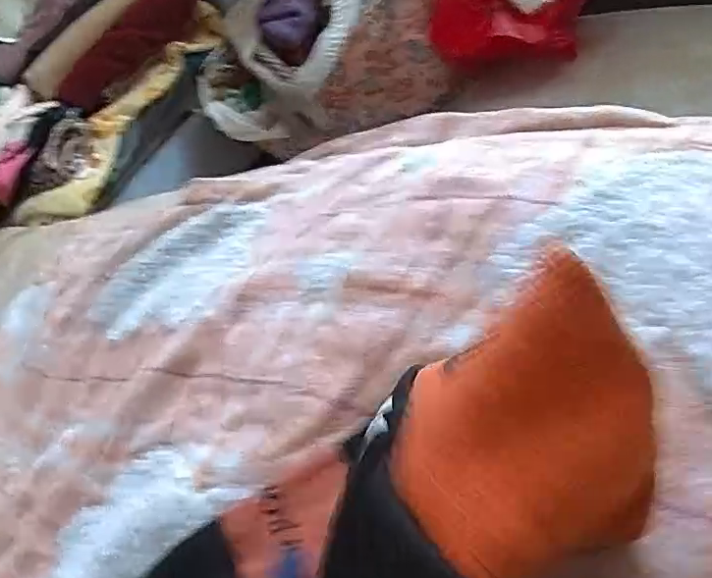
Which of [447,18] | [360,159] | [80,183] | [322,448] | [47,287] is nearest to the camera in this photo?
[322,448]

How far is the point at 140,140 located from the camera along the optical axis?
4.691 feet

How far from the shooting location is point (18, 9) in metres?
1.903

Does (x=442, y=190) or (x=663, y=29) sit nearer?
(x=442, y=190)

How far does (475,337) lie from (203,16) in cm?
160.3

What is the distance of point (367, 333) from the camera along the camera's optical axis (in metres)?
0.173

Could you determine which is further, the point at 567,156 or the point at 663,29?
the point at 663,29

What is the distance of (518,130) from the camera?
0.200 meters

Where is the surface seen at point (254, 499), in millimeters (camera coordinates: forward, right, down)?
(153, -28, 55)

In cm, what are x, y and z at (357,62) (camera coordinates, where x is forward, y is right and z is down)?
(116.7, 0.0, -46.4)

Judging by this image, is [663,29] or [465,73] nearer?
[663,29]

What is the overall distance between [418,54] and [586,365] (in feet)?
3.982

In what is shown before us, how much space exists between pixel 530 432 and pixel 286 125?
1.240 metres

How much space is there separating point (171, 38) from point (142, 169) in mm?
376

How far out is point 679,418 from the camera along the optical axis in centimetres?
10.4

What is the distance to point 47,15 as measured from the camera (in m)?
1.379

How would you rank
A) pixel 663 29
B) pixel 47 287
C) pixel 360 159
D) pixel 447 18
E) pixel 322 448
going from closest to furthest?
pixel 322 448, pixel 360 159, pixel 47 287, pixel 663 29, pixel 447 18

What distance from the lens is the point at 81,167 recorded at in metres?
1.350

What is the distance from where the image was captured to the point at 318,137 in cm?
126.4

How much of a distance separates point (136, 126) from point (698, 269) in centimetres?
149.7

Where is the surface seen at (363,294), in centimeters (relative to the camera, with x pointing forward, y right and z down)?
(18.4, 0.2, 0.2)

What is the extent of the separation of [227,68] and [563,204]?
130.1 cm

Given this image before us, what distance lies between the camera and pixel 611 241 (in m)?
0.140
